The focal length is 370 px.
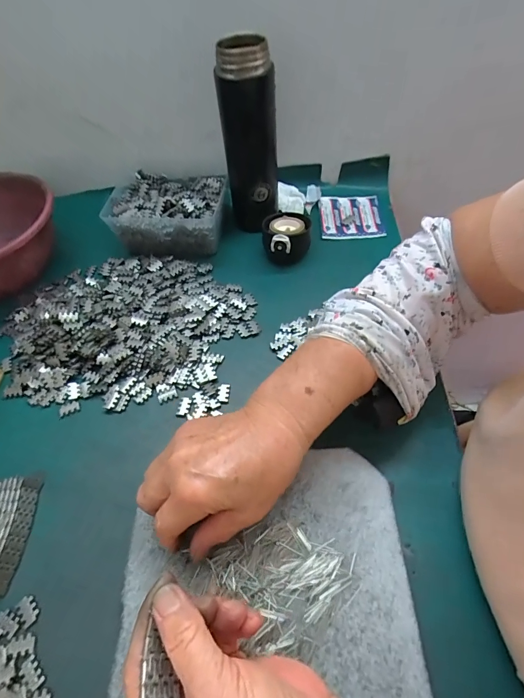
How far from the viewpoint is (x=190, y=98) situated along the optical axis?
0.442 meters

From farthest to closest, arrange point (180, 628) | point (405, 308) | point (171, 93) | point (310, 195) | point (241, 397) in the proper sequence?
point (310, 195)
point (171, 93)
point (241, 397)
point (405, 308)
point (180, 628)

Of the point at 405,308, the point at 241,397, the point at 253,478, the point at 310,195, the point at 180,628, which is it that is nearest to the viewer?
the point at 180,628

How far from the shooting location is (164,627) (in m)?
0.189

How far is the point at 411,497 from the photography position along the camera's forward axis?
1.002ft

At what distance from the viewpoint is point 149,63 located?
1.405ft

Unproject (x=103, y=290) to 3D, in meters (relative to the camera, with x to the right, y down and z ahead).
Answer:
(-0.196, -0.072, 0.453)

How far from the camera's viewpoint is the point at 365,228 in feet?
1.668

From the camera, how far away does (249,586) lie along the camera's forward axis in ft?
0.889

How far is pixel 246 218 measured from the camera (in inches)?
19.76

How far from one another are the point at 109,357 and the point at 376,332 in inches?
11.25

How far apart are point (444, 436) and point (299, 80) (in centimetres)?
37.9

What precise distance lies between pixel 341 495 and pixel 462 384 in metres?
0.820

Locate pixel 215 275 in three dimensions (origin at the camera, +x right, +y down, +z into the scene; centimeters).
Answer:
(-6.1, -9.6, 48.2)

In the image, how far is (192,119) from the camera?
0.471 m

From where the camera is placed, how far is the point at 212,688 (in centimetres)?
16.6

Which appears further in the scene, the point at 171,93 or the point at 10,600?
the point at 171,93

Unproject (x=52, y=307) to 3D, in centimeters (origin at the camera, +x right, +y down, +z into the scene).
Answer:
(-24.5, -4.9, 42.9)

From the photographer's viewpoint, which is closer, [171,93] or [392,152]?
[171,93]

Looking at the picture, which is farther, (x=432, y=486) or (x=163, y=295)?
(x=163, y=295)

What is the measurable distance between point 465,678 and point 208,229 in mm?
474

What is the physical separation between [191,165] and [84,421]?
39.5cm

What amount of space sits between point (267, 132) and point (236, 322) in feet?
0.770
